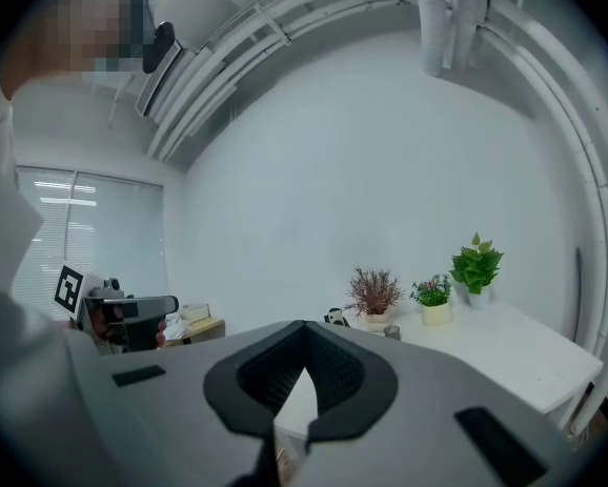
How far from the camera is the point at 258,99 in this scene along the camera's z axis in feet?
3.78

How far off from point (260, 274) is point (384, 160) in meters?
1.01

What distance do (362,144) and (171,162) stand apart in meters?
2.37

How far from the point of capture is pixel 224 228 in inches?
50.36

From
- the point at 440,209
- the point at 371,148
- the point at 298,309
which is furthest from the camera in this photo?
the point at 298,309

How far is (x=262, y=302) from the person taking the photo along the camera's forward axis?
1.06 meters

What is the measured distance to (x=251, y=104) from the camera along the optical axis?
1188 millimetres

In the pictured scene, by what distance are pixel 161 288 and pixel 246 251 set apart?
4.062ft

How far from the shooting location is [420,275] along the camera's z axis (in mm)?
617

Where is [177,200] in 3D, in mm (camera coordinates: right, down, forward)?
(-1621, -555, 1690)

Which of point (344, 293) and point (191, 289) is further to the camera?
point (191, 289)

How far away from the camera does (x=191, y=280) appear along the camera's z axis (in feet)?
5.29

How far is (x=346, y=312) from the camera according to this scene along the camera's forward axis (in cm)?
77.5

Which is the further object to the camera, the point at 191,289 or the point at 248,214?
the point at 191,289

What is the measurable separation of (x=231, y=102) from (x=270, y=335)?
2243mm

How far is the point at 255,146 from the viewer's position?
3.687 ft

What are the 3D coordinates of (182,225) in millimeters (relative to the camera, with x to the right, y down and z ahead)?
(-1511, -225, 1699)

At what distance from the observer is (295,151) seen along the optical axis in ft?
3.10

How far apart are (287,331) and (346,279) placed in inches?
29.27

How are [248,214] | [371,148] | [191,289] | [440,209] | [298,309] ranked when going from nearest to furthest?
1. [440,209]
2. [371,148]
3. [298,309]
4. [248,214]
5. [191,289]

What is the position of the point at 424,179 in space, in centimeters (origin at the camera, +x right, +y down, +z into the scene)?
(55.7, -29.8, 60.8)

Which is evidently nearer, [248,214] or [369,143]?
[369,143]

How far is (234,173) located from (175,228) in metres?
1.12
